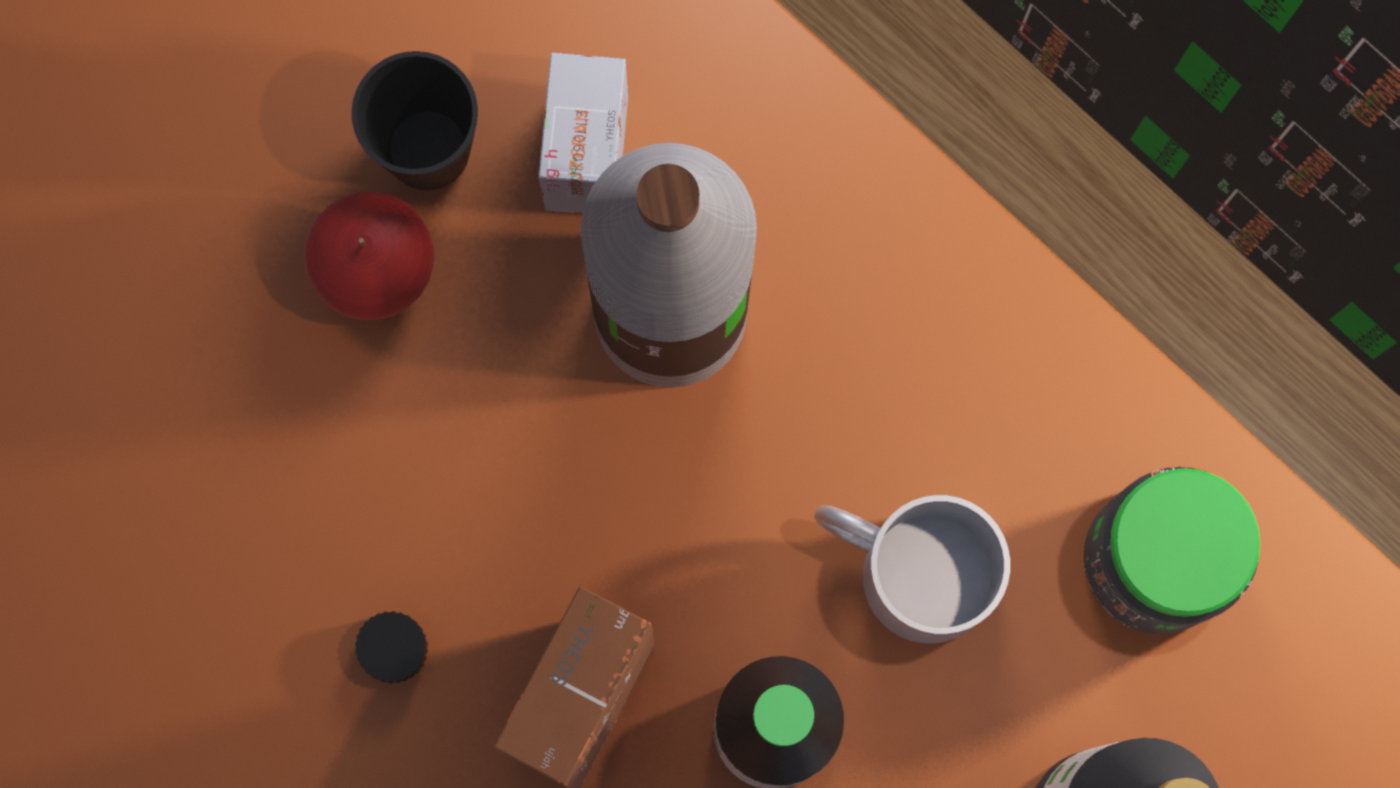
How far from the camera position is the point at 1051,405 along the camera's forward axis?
5.588ft

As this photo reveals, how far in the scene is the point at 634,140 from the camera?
1.726 m

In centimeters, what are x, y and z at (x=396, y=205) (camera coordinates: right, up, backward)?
(-17.0, 10.6, -166.3)

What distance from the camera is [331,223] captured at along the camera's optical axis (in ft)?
5.427

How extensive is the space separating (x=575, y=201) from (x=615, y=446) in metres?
0.142

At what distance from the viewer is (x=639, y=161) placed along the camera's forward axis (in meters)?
1.464

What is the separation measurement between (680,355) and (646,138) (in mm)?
184

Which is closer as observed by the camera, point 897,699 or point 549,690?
point 549,690

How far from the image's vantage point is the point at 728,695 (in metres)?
1.537

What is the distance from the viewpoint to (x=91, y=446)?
5.565 feet

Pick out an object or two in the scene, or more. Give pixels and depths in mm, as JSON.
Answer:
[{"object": "mug", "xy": [928, 565], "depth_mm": 1685}]

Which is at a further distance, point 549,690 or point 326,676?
point 326,676

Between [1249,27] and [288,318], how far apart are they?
0.833 meters

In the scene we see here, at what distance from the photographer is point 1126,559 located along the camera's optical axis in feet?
5.205

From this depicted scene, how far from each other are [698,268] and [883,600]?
0.837 ft

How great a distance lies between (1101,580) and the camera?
1.635m

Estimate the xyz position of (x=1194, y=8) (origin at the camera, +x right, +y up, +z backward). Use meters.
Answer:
(0.374, 0.292, -2.241)

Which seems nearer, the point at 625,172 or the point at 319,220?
the point at 625,172
